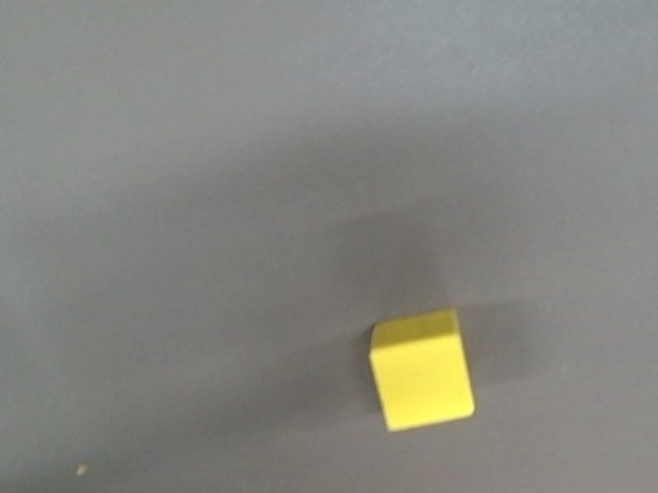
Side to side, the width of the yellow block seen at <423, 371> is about 5.2 centimeters.
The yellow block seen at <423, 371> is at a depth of 40.6 centimeters.
